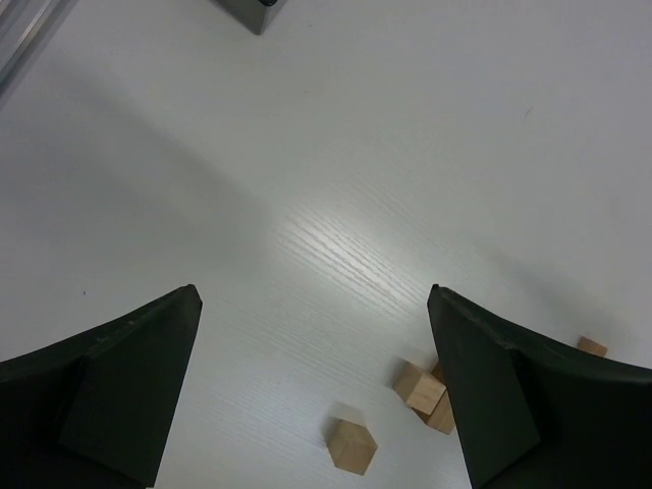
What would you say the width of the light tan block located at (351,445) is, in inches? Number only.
1.6

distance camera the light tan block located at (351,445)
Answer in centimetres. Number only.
34.1

